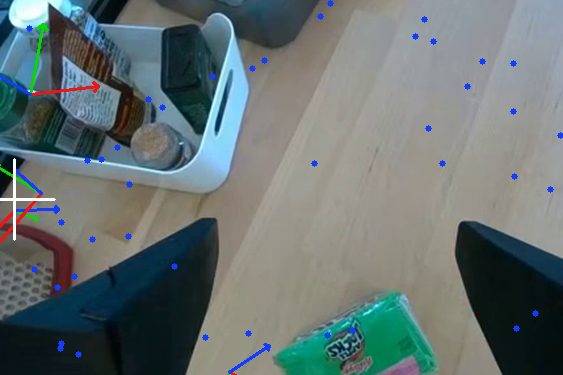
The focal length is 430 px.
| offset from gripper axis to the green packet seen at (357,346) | 30 mm right / 154 mm down. |
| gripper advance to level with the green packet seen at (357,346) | 126 mm. |
